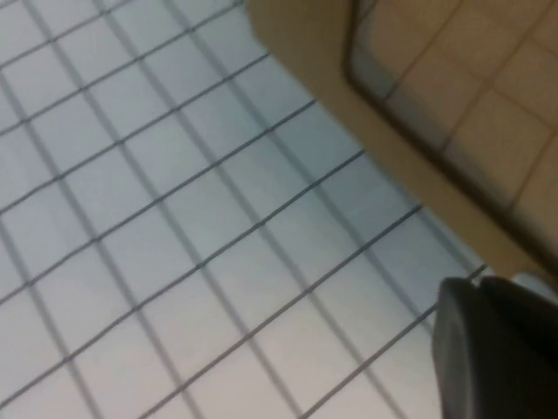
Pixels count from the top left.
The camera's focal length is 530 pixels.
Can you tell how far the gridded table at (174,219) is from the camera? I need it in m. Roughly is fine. About 0.32 metres.
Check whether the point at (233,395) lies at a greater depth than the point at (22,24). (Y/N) N.
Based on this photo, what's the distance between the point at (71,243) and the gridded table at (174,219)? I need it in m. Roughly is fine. About 0.06 metres.
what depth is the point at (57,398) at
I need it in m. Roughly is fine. About 0.28 metres.
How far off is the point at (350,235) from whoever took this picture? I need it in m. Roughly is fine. About 0.31 metres.
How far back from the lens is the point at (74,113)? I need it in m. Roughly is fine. About 0.35 metres.
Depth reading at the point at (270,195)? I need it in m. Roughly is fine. About 0.33 metres.
